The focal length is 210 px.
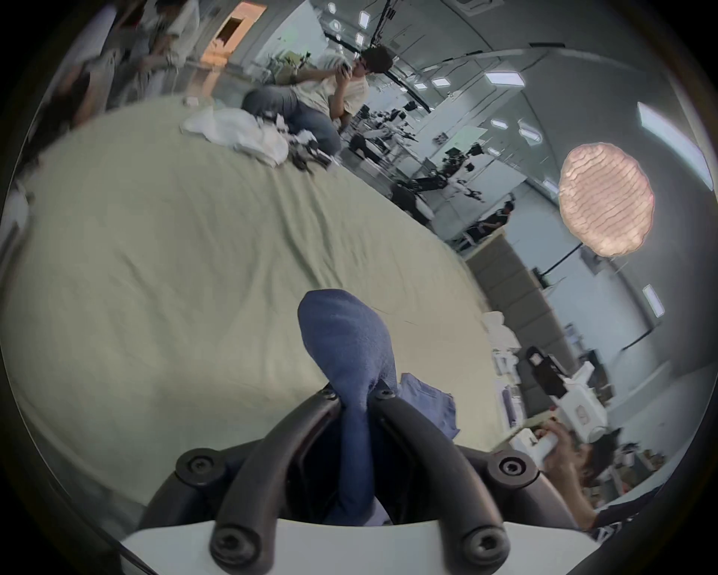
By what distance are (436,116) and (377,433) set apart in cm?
637.5

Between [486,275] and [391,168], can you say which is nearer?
[486,275]

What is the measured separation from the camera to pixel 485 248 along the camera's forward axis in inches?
51.88

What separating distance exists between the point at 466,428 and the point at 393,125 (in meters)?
4.250

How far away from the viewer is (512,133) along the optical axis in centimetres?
465.7

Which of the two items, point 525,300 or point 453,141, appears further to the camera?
point 453,141

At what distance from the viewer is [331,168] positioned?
2.525ft

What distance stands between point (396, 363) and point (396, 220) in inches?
27.94

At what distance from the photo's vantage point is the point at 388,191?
3.134 meters

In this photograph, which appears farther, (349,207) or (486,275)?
(486,275)

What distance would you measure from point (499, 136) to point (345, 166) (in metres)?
6.272

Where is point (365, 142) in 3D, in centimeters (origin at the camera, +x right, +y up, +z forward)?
(11.7, 264.3, 328.6)

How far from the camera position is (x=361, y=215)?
27.12 inches

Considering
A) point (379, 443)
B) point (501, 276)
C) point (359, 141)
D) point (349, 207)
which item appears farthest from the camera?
point (359, 141)

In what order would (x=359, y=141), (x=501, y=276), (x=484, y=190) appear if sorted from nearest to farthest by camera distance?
(x=501, y=276) → (x=484, y=190) → (x=359, y=141)

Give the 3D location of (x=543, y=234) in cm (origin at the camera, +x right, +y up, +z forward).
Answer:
(590.0, 170.2, 497.9)

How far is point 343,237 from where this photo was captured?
0.531m

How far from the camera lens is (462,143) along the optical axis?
309.7cm

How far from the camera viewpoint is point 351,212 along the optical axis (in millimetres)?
655

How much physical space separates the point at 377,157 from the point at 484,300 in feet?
11.077

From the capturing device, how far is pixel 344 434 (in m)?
0.076

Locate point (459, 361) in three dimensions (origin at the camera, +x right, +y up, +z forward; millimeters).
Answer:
(303, -221, 573)

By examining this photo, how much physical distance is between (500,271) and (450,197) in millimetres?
2769
